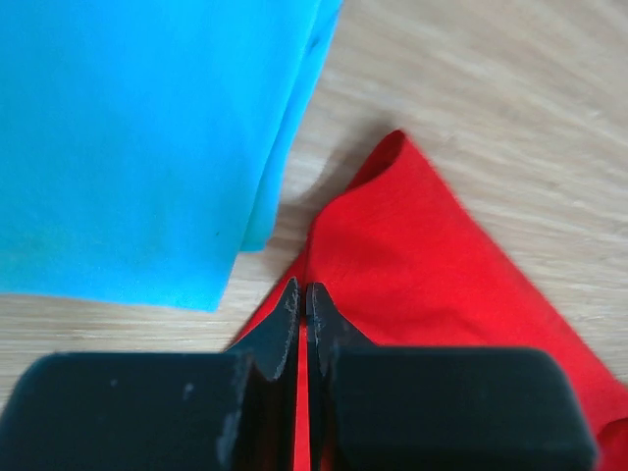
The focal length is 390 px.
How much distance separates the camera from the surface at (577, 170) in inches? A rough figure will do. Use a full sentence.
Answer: By my estimate, the surface at (577, 170) is 10 inches from the camera.
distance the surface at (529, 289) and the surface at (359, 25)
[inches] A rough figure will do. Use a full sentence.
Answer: The distance of the surface at (529, 289) from the surface at (359, 25) is about 9 inches.
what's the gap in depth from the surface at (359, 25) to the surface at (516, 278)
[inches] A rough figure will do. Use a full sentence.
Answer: The surface at (516, 278) is more remote from the camera than the surface at (359, 25) by 4 inches.
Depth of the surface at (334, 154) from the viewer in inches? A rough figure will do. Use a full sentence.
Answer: The estimated depth of the surface at (334, 154) from the camera is 7 inches.
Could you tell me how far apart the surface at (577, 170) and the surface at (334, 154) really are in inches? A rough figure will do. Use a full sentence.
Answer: The surface at (577, 170) and the surface at (334, 154) are 7 inches apart.
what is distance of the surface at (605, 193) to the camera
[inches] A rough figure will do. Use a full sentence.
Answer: By my estimate, the surface at (605, 193) is 10 inches from the camera.
